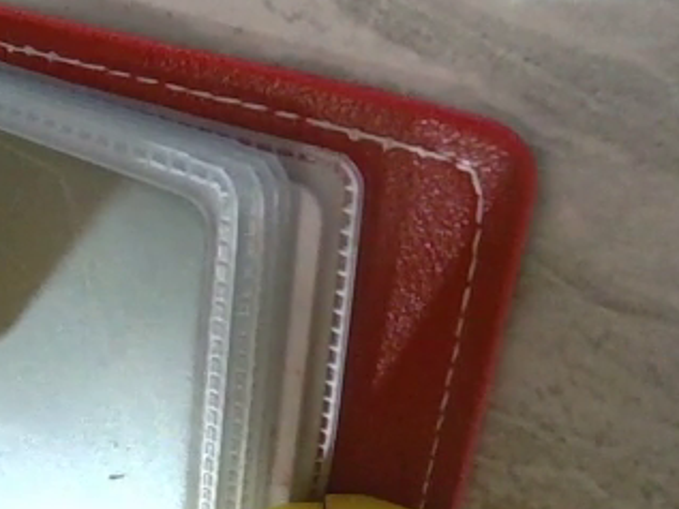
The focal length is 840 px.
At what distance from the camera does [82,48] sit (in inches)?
3.30

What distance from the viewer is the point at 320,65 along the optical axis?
0.250 feet

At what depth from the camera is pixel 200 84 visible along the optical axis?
0.263ft

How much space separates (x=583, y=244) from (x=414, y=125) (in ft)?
0.059

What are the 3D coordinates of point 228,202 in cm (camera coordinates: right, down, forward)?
(-1.0, -0.5, 7.3)

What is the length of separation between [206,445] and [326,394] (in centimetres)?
1.4

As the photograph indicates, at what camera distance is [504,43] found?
2.69 inches

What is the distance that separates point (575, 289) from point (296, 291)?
0.084 ft

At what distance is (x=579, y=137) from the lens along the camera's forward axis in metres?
0.069

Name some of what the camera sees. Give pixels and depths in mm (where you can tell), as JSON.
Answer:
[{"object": "clear sleeve", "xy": [275, 242]}, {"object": "holder", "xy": [427, 268], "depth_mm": 77}]

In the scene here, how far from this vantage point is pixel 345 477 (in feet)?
0.294

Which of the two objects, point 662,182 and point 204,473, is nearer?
point 662,182

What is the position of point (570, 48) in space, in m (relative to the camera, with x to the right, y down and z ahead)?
(0.018, -0.016, 0.066)

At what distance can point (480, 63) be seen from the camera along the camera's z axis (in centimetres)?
7.0

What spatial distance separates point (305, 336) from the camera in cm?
8.2

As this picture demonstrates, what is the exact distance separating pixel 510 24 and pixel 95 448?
0.065 metres

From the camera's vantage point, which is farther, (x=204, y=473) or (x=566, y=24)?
(x=204, y=473)
